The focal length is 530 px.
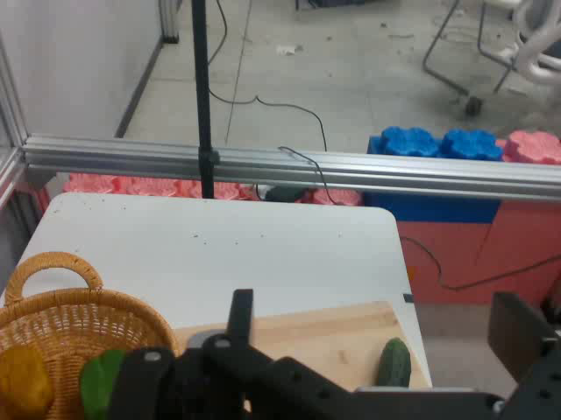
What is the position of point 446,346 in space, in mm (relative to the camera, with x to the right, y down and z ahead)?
(423, 353, 1366)

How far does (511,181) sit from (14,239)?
1.022 m

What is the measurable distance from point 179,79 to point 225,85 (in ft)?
0.792

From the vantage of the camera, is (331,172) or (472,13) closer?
(331,172)

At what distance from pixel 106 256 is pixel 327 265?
0.330m

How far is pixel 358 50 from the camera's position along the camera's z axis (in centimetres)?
307.0

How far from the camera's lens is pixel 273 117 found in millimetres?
2491

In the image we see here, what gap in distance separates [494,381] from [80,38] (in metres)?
1.488

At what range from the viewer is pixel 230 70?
282.9cm

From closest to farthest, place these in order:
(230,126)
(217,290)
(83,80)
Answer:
(217,290) → (83,80) → (230,126)

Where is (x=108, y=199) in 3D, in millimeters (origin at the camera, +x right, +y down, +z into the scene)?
(-288, -16, 890)

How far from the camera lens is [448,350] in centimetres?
135.9

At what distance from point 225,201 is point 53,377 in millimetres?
388

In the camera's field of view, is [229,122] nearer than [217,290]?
No

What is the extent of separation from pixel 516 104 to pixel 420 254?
1676 millimetres

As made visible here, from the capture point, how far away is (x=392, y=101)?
264.5cm

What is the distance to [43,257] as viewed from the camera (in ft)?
2.027

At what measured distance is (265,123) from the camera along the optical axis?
8.032 ft

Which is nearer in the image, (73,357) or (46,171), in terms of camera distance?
(73,357)

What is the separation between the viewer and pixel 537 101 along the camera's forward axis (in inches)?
105.48

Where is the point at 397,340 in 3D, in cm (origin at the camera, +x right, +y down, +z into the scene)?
(14.6, 16.5, 66.7)

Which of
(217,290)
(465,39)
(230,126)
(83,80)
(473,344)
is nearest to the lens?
(217,290)

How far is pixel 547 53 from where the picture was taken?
2.144 m
